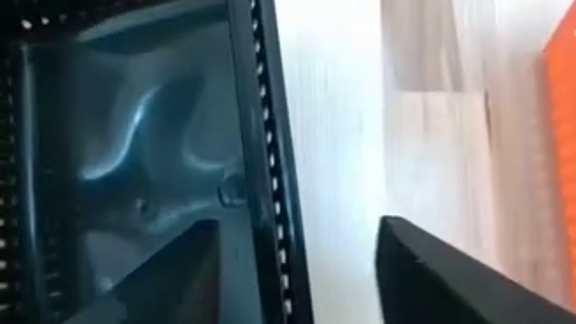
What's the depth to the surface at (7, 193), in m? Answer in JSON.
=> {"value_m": 0.187}
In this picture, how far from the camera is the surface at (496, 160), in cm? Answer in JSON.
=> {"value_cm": 22.1}
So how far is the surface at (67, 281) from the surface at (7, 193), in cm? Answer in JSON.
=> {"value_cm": 3.6}
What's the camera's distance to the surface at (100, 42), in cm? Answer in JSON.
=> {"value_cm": 19.9}
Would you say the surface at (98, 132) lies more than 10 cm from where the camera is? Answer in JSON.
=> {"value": true}
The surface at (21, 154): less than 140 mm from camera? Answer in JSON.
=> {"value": false}
